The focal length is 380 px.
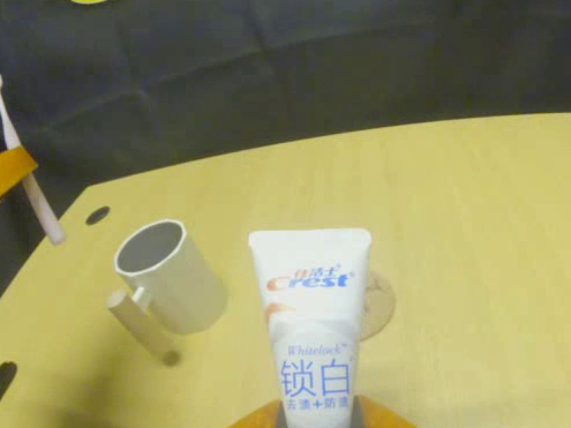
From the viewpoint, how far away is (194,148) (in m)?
0.787

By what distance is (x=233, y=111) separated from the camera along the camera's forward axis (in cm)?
72.0

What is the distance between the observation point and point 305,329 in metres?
0.110

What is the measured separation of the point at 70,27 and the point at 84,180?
453mm

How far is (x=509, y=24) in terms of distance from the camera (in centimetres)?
47.9

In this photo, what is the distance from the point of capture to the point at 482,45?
20.51 inches

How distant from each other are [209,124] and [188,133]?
0.181 feet

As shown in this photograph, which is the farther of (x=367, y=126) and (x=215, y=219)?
(x=367, y=126)

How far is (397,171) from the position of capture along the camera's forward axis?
0.493 meters

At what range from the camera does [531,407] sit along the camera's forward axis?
181 mm

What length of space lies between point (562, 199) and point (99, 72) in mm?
883

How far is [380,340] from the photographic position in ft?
0.903

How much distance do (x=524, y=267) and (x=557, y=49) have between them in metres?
0.517

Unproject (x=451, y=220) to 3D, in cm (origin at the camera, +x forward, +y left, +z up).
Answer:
(37.6, -18.0, -0.6)

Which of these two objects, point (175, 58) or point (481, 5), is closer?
point (481, 5)

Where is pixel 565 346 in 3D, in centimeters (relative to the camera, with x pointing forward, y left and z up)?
(20.9, -21.6, -11.3)

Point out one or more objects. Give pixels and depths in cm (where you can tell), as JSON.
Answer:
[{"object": "toothbrush", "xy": [43, 211]}, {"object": "toothpaste", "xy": [315, 336], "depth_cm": 11.0}, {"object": "cup", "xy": [167, 276], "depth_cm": 28.4}, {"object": "desk", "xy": [557, 324], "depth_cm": 22.8}, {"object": "coaster", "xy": [381, 301], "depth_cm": 30.7}]

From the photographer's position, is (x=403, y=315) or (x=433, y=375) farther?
(x=403, y=315)
